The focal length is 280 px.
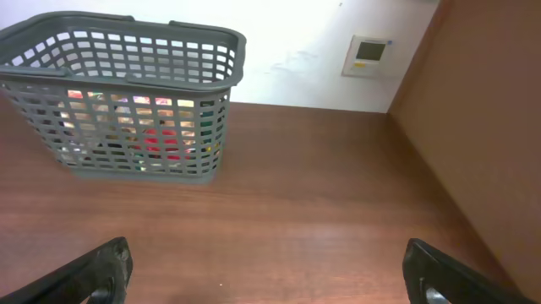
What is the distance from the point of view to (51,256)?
47.4 cm

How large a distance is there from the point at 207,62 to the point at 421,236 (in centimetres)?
64.9

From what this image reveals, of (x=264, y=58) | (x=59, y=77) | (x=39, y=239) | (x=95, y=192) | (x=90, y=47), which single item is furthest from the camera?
(x=264, y=58)

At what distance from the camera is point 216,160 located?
634mm

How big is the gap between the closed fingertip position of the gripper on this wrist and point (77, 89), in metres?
0.465

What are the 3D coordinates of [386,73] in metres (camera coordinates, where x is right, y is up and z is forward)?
(0.396, 0.262, 0.912)

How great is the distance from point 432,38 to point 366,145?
37.9cm

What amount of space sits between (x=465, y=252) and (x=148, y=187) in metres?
0.711

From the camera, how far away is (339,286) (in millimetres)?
498

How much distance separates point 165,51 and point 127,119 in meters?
0.247

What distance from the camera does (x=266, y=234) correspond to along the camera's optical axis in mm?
563

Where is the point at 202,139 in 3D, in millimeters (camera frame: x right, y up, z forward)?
(-127, 22, 532)

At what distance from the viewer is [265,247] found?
0.541 m

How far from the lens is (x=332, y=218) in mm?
615

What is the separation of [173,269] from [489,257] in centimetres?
65.4

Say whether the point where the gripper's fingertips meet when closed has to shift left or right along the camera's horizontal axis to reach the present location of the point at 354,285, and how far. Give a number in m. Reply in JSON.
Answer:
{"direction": "right", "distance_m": 0.159}

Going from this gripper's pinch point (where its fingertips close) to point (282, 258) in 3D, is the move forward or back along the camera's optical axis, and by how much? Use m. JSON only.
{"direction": "forward", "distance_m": 0.431}

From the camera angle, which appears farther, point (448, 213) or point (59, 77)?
point (448, 213)

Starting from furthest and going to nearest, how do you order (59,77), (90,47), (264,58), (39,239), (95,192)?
(264,58) > (90,47) > (95,192) > (39,239) > (59,77)

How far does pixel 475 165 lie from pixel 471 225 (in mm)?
146

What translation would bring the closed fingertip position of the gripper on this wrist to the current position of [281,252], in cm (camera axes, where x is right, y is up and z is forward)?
(2.7, -16.3, 44.2)

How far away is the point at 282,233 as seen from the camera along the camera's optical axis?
0.569m

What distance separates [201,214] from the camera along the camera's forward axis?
0.579 meters

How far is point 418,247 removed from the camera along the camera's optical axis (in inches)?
3.37

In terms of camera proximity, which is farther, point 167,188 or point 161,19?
point 161,19

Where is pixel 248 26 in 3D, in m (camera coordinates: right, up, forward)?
(-0.055, 0.360, 0.788)

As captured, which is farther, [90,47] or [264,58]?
[264,58]
